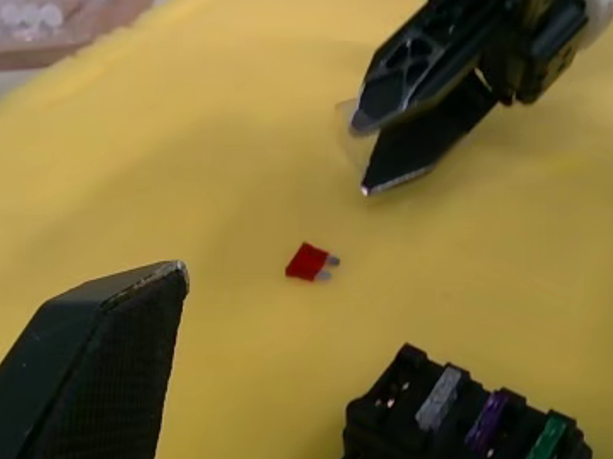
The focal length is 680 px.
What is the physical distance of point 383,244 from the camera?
29.1 centimetres

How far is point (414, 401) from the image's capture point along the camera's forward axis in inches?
7.77

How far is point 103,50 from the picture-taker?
1.560 ft

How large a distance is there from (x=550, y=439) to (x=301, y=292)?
0.410 feet

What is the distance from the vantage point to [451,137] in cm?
30.7

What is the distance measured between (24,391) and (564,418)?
6.15 inches

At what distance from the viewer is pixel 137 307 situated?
8.3cm

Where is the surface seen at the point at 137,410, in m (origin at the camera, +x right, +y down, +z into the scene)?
(-0.020, 0.022, 0.082)

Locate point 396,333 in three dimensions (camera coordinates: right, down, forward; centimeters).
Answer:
(3.3, 3.9, 25.3)

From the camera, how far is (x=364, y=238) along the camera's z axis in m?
0.30

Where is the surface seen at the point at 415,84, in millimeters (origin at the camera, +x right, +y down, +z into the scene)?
(38, -52, 240)

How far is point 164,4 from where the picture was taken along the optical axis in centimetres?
53.4

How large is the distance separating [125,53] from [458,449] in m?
0.39

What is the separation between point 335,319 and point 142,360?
0.18m

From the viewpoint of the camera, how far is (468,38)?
24.6cm

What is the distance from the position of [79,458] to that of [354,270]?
0.717 ft

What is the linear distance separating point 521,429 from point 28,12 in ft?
1.57

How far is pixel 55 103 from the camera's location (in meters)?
0.43
